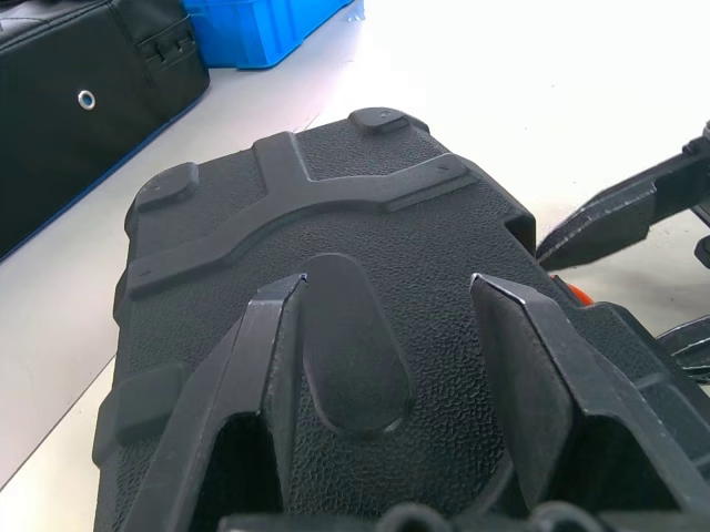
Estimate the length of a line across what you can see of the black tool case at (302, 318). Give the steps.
Actual size ≈ 15.8 cm
Edges: (120, 326), (616, 306)
Apparent size = √((616 − 120)² + (326 − 306)²) = 496 px
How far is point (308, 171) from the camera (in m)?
0.186
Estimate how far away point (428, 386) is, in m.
0.109
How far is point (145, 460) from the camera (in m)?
0.108
